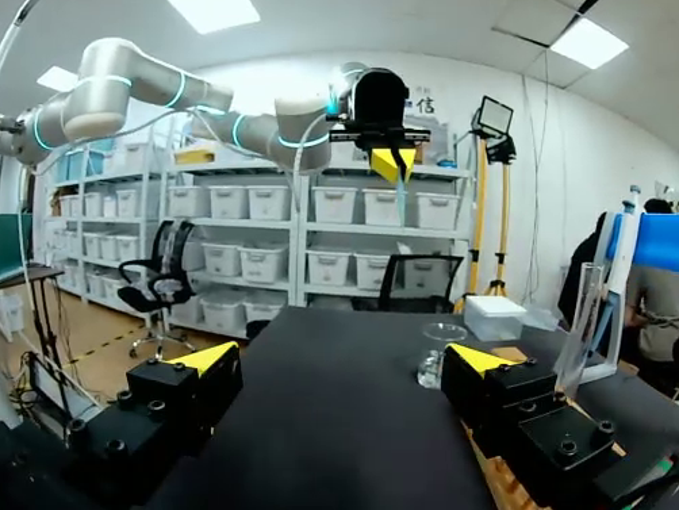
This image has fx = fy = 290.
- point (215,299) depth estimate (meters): 2.08
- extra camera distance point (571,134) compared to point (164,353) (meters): 0.32
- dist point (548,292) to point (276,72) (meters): 3.39
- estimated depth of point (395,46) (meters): 2.06
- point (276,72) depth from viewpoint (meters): 2.30
